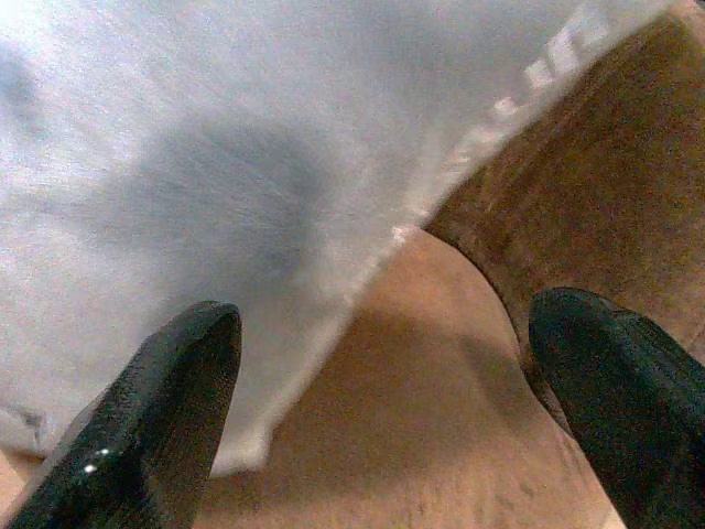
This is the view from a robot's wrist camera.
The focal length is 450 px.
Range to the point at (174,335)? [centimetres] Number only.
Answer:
8.0
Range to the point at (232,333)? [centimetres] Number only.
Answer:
10.0
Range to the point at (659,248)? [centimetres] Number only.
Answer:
40.1
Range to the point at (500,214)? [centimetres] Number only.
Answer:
57.9
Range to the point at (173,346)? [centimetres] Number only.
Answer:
7.7
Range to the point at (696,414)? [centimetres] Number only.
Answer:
6.1
